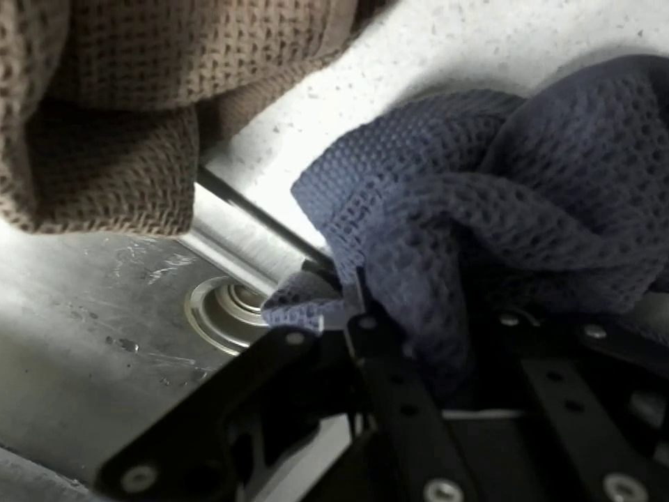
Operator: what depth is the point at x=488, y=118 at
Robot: 0.155 meters.
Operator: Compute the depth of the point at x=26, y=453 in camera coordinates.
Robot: That's 0.478 meters.
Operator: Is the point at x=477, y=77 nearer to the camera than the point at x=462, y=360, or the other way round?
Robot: Going with the point at x=462, y=360.
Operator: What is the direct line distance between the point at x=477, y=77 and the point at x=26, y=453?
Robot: Estimated: 0.523 meters.
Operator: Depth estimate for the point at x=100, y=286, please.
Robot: It's about 0.472 meters away.
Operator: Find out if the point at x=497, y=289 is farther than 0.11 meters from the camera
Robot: Yes.
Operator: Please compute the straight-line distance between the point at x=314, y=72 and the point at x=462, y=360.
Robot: About 0.113 meters.
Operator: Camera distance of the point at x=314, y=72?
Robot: Close to 0.181 meters.
